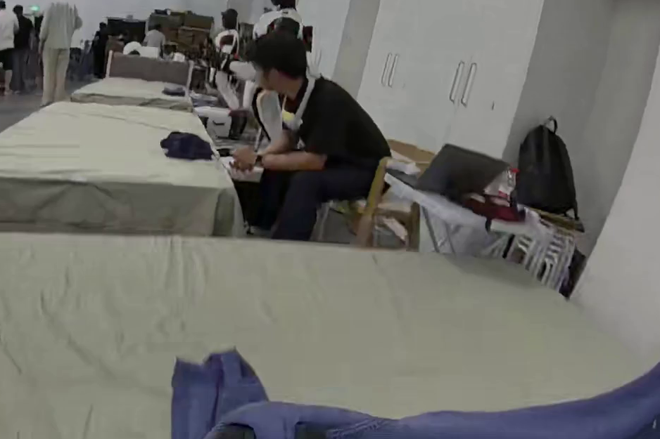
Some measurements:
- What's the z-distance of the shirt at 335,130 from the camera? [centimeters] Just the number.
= 154.4
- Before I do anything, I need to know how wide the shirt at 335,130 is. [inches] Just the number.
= 16.1
